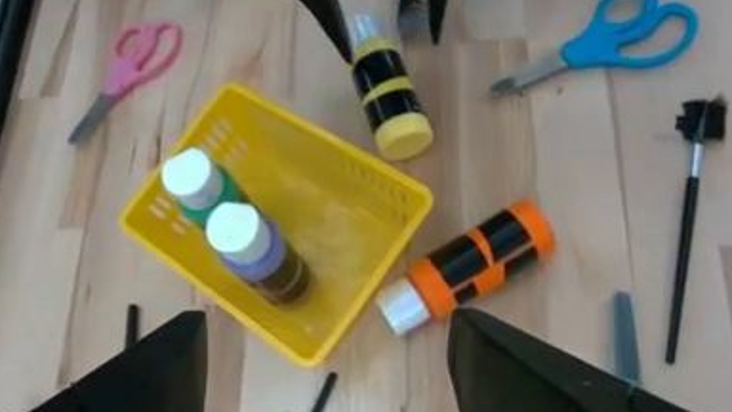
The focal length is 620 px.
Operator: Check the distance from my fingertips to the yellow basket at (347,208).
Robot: Approximately 28.5 centimeters
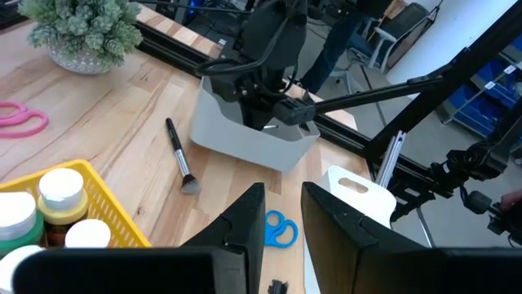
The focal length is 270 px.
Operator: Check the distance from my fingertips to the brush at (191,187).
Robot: Approximately 27.9 centimeters
